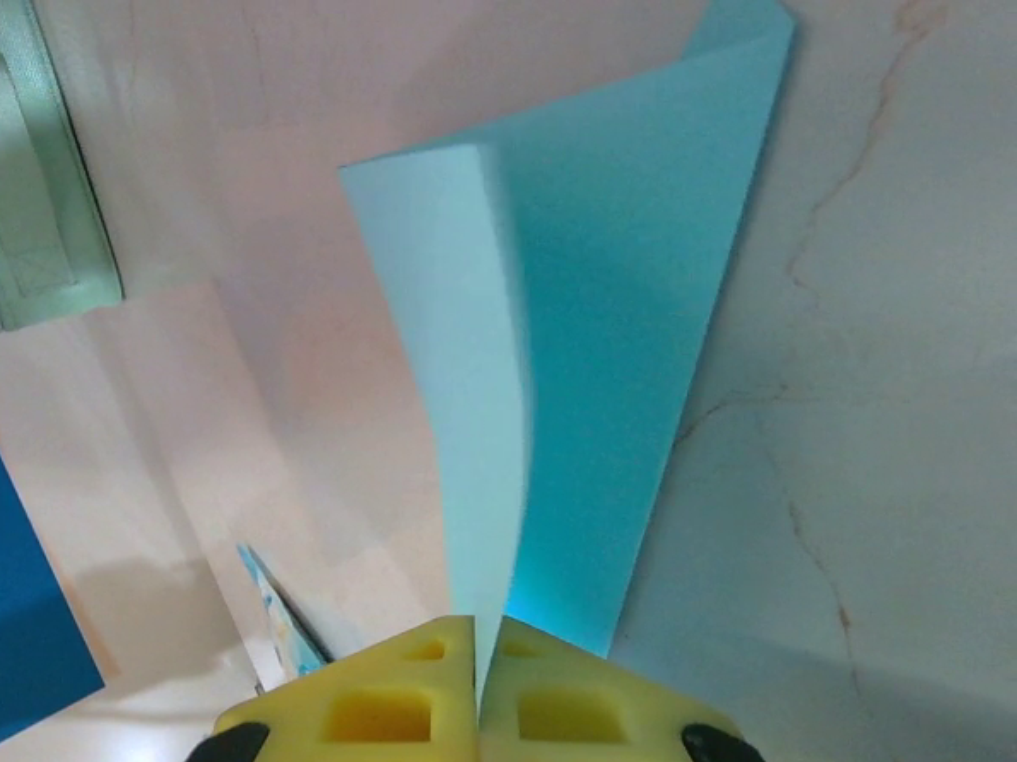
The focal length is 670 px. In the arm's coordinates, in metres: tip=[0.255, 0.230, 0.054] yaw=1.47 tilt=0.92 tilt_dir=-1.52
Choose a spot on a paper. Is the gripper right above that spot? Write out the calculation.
Paper: pixel (619, 183)
Going straight down, the gripper lands at: (675, 520)
Offset right in the picture ≈ -0.017 m
Offset up in the picture ≈ 0.054 m
Picture right, in the arm's axes = (cos(yaw), sin(yaw)) = (cos(1.47), sin(1.47)) = (0.101, 0.995)
Picture up, in the arm's axes = (-sin(yaw), cos(yaw)) = (-0.995, 0.101)
Move = offset right × picture right + offset up × picture up = -0.017 × (0.101, 0.995) + 0.054 × (-0.995, 0.101) = (-0.055, -0.011) m
Goal = tip + move = (0.255, 0.230) + (-0.055, -0.011) = (0.200, 0.219) m
Distance to move = √((-0.055)² + (-0.011)²) = 0.056 m
Lined up (within 0.02 m)? 0.056 ≥ 0.02, so no
